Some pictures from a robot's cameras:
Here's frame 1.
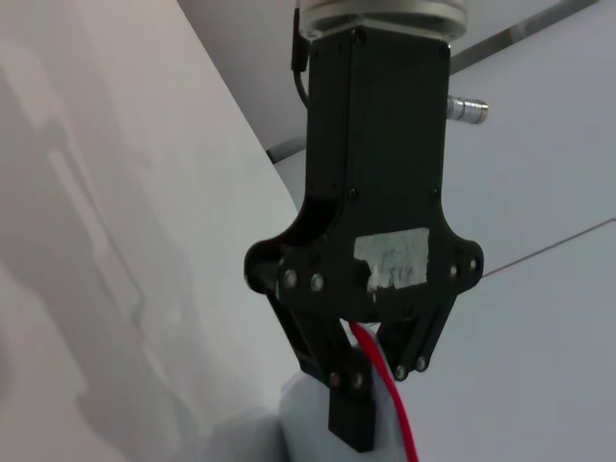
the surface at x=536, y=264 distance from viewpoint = 0.71 m.
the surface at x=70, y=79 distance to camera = 0.34 m.
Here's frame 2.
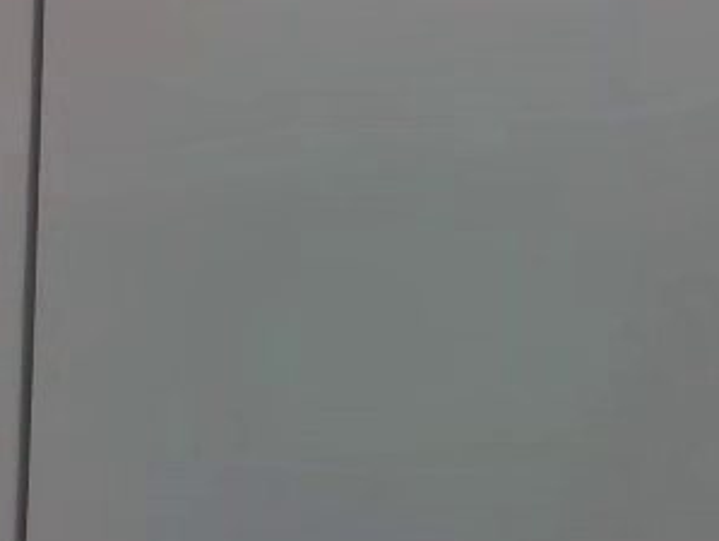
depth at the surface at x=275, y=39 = 0.48 m.
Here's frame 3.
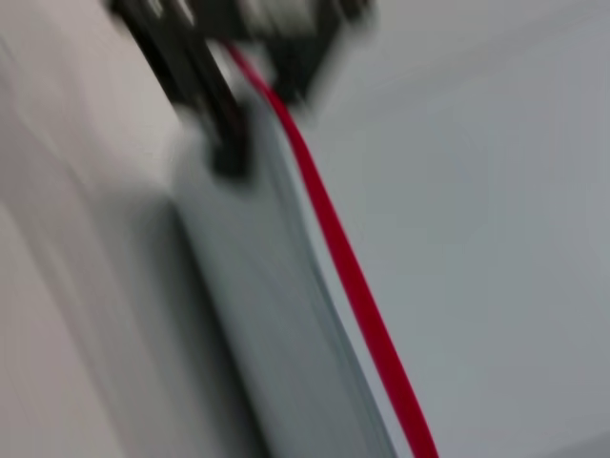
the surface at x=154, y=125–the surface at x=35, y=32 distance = 0.09 m.
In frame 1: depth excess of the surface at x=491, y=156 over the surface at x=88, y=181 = 0.53 m.
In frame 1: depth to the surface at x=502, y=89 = 0.89 m.
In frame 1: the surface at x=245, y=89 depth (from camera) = 0.90 m.
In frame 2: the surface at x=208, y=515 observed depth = 0.45 m.
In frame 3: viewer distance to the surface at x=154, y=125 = 0.38 m.
